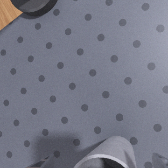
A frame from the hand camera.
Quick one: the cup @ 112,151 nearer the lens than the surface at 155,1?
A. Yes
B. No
A
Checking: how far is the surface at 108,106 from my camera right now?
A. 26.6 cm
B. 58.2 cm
A
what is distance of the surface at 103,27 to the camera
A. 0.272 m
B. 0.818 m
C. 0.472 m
A
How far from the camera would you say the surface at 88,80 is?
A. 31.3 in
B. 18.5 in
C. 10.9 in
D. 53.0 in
C
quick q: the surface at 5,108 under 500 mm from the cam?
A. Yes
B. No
A
